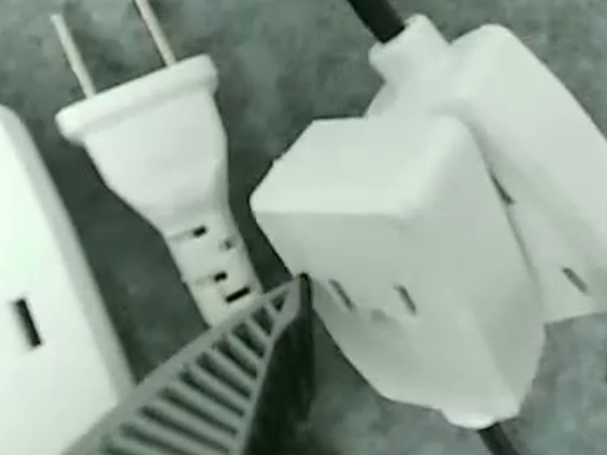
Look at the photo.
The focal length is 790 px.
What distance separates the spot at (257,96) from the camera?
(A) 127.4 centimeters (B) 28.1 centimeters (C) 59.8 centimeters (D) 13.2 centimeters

(D)

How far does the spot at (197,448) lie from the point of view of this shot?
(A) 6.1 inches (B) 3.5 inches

(B)

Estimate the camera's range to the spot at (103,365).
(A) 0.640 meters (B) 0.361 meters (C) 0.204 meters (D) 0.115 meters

(D)

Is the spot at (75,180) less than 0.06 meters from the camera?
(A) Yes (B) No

(B)

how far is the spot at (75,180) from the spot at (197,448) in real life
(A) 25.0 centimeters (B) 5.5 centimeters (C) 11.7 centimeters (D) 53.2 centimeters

(B)

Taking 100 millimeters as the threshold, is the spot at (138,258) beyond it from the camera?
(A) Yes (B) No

(A)

